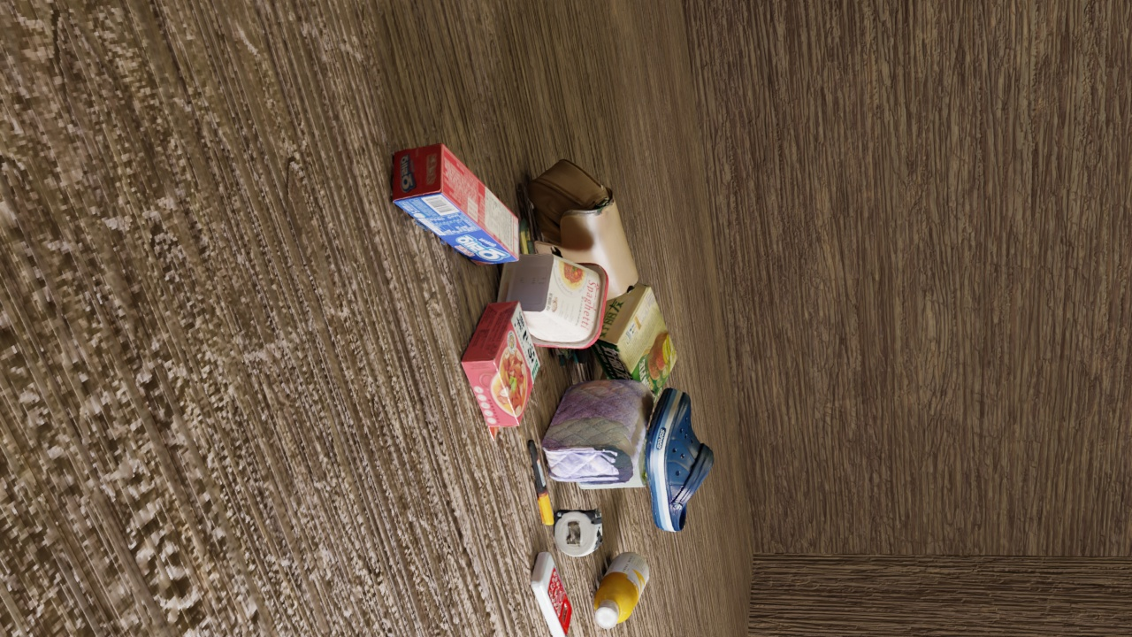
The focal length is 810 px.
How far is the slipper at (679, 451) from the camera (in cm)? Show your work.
Opposite edges: (674, 388), (674, 532)
True span across the line of sight ≈ 21.7 cm
Span in pixels = 532 - 388 = 144 px
Depth = focal length · true span / span in pixels = 810 · 21.7 / 144 = 122.1 cm
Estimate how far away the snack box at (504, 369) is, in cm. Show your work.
Opposite edges: (483, 311), (521, 420)
True span across the line of sight ≈ 13.8 cm
Span in pixels = √((521 - 483)² + (420 - 311)²) = 115 px
Depth = focal length · true span / span in pixels = 810 · 13.8 / 115 = 97.2 cm
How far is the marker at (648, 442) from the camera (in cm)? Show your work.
Opposite edges: (652, 410), (644, 478)
True span across the line of sight ≈ 10.9 cm
Span in pixels = √((652 - 644)² + (478 - 410)²) = 68 px
Depth = focal length · true span / span in pixels = 810 · 10.9 / 68 = 129.8 cm
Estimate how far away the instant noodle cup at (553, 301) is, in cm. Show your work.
Opposite edges: (498, 299), (606, 299)
True span across the line of sight ≈ 14.0 cm
Span in pixels = 606 - 498 = 108 px
Depth = focal length · true span / span in pixels = 810 · 14.0 / 108 = 105.0 cm
